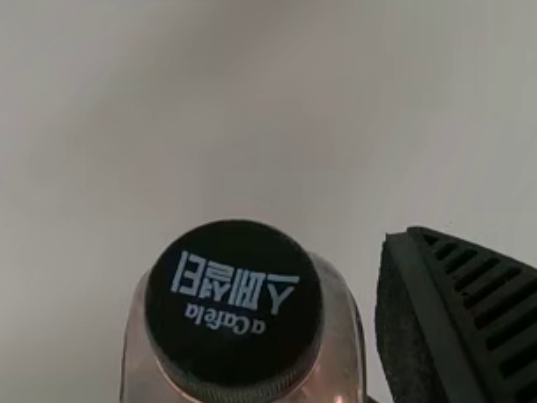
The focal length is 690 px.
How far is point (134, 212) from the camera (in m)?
0.347
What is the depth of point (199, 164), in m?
0.358
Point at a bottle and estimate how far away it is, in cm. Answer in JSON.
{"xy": [245, 400], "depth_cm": 14.5}
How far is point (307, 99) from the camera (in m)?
0.373
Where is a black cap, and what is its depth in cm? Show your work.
Location: (233, 294)
Endpoints: (147, 315), (321, 315)
Apparent size = 321 - 147 = 174 px
Actual size: about 3.7 cm
Depth = focal length * actual size / apparent size = 690 * 3.7 / 174 = 14.7 cm
